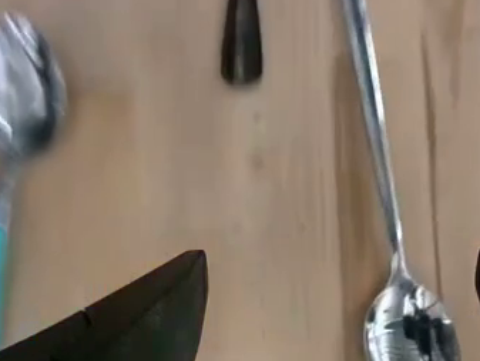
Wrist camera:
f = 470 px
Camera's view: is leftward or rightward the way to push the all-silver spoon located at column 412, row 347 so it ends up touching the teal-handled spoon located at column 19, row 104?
leftward
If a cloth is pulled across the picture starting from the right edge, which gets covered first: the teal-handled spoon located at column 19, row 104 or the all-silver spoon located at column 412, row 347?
the all-silver spoon
